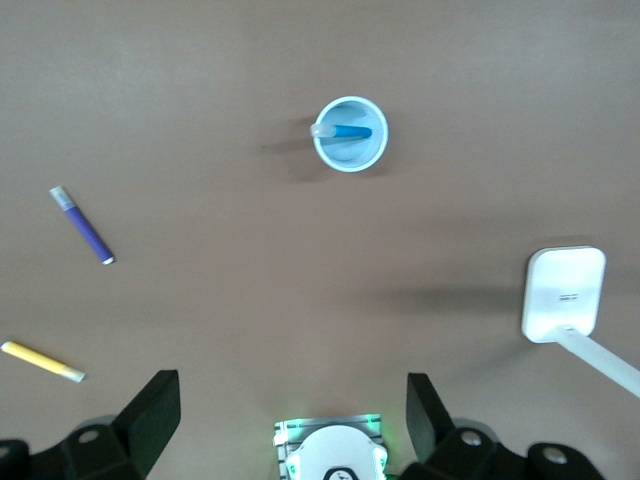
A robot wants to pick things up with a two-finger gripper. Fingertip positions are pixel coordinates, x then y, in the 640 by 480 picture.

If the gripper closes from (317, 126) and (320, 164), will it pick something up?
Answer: No

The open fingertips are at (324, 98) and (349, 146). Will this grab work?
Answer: Yes

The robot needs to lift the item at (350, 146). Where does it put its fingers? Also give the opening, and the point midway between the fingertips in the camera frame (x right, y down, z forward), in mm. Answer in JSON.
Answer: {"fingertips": [[311, 113], [344, 175]], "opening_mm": 90, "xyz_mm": [8, -125, 503]}

